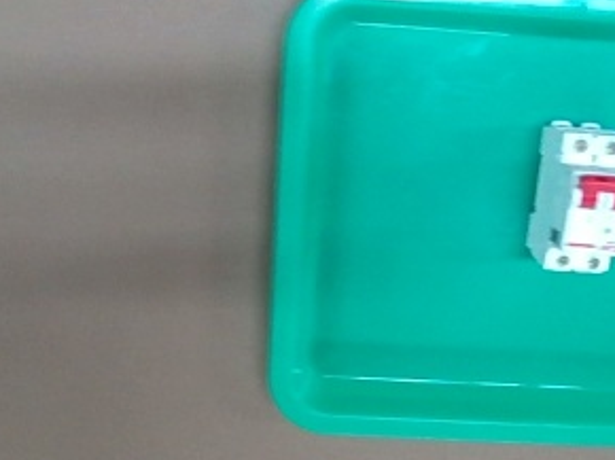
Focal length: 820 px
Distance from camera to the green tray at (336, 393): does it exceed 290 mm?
Yes.
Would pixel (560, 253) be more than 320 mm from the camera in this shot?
Yes.
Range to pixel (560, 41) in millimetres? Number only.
456
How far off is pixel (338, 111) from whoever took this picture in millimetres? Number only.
467
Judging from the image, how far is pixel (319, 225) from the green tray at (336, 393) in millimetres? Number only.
104
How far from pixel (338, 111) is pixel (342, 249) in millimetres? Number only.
82
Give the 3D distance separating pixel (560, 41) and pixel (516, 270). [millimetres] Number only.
137
